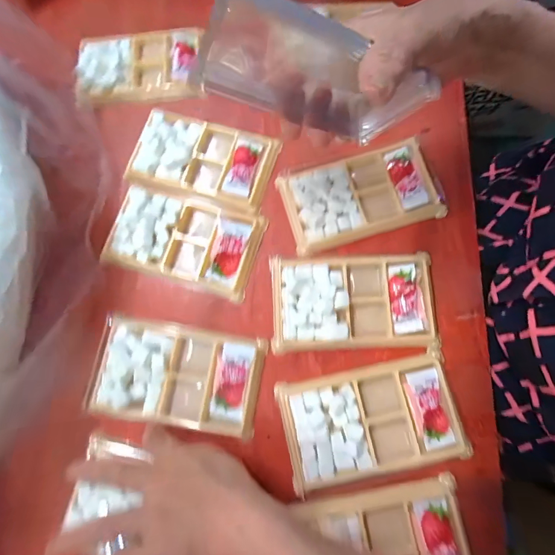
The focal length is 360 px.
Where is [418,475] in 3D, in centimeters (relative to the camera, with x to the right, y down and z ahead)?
(10.9, 15.1, 28.7)

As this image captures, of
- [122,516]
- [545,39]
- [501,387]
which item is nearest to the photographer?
[545,39]

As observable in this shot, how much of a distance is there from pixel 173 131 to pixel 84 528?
1.093ft

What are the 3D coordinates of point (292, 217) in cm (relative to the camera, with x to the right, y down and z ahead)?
(1.4, -5.6, 32.3)

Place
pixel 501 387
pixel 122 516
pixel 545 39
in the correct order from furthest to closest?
pixel 501 387, pixel 122 516, pixel 545 39

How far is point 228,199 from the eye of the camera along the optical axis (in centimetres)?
33.1

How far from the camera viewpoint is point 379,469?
0.285 metres

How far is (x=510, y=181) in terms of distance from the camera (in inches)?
14.29

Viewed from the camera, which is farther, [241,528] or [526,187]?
[526,187]

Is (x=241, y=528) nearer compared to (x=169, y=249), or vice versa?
(x=241, y=528)

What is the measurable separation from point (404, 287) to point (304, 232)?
0.322 ft

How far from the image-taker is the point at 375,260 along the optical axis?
0.313 meters

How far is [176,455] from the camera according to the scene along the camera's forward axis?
277mm

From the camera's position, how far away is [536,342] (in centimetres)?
24.3

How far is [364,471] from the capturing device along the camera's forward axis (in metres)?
0.286

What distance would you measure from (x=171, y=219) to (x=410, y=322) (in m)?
0.226

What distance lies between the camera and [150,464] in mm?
286

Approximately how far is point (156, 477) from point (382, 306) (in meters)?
0.217

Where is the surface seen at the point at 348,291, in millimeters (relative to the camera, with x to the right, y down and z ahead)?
(61, 11, 306)

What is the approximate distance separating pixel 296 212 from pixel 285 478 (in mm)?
218

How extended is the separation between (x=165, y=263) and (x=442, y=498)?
0.289 meters

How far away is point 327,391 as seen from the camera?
294 millimetres
